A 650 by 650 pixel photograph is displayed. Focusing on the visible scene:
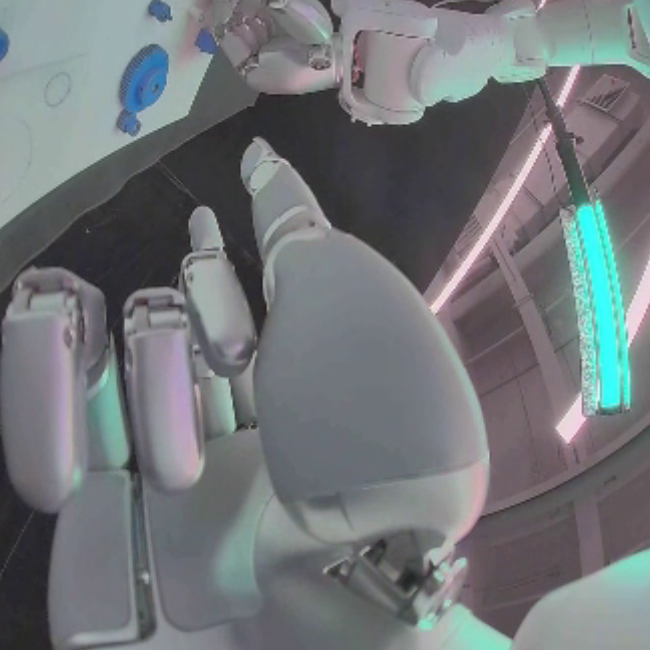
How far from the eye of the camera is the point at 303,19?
0.159 metres

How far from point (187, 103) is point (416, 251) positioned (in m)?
1.142

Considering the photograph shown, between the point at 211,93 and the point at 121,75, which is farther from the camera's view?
the point at 211,93

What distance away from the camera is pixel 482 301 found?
2.844 metres

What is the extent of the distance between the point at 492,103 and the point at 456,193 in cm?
43.6

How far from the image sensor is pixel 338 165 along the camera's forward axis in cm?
97.5

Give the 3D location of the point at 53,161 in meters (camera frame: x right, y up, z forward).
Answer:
(-0.222, 0.100, 0.129)

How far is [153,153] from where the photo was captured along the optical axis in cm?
31.0

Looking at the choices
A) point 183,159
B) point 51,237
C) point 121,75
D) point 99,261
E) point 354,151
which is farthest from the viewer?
point 354,151

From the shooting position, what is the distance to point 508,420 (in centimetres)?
250.1

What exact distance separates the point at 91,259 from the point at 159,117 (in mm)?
495

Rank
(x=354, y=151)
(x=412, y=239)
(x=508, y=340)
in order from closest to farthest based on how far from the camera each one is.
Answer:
(x=354, y=151) < (x=412, y=239) < (x=508, y=340)

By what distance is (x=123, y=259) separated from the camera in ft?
1.989

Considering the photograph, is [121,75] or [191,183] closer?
[121,75]

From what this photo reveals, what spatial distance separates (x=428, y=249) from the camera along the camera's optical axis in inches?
49.83

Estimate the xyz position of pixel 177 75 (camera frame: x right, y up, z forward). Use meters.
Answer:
(-0.174, 0.240, 0.233)

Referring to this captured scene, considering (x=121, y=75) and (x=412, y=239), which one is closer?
(x=121, y=75)

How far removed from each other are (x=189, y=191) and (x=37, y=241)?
72.7cm

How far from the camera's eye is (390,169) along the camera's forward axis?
3.419ft

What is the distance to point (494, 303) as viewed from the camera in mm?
2769

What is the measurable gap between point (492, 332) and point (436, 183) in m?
2.207

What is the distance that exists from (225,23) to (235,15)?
0.012 m

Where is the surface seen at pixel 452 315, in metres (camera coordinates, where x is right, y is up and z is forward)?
(1.489, 0.045, 3.024)
